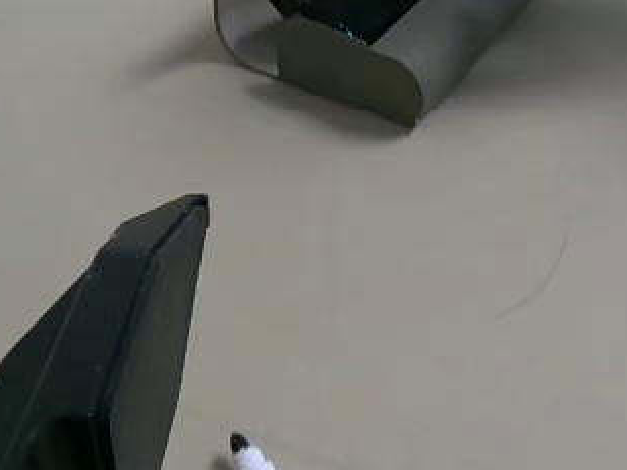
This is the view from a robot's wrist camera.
Which of the spot at 76,15 or the spot at 296,216 is the shorter distance from the camera? Answer: the spot at 296,216
Q: distance between the spot at 273,55 and the spot at 155,365? Answer: 20.5 cm
So which is further, the spot at 188,228 or the spot at 273,55? Answer: the spot at 273,55
